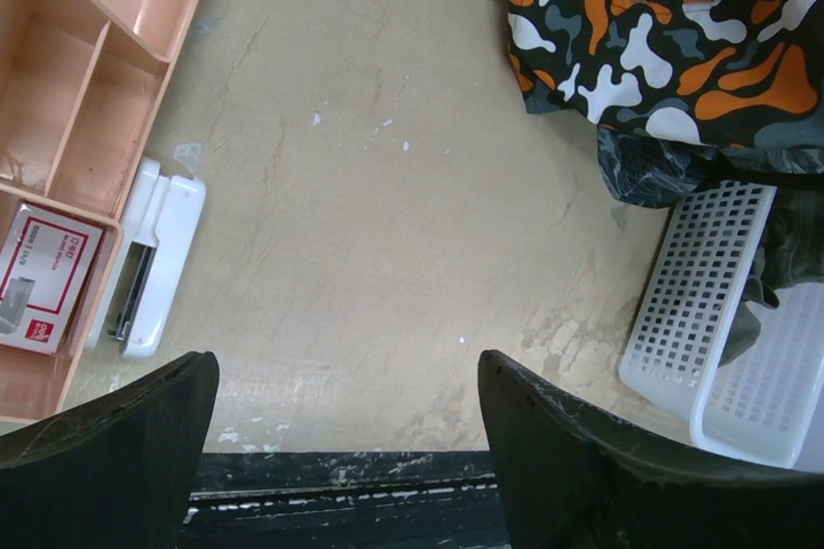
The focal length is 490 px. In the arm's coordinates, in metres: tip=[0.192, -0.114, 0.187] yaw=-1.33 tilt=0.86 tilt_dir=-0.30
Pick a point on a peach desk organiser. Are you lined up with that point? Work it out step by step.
Peach desk organiser: at (28, 126)
Going straight down, the gripper lands at: (206, 289)
Error right in the image ~ -0.084 m
Error up in the image ~ 0.086 m
Image right, in the arm's axes = (cos(yaw), sin(yaw)) = (cos(-1.33), sin(-1.33)) = (0.238, -0.971)
Image up, in the arm's axes = (-sin(yaw), cos(yaw)) = (0.971, 0.238)
Move = error right * image right + error up * image up = -0.084 * (0.238, -0.971) + 0.086 * (0.971, 0.238) = (0.064, 0.102) m
New position = tip + move = (0.192, -0.114) + (0.064, 0.102) = (0.256, -0.012) m
Distance to move = sqrt(0.064**2 + 0.102**2) = 0.120 m
Lined up (within 0.02 m)? 0.120 >= 0.02, so no
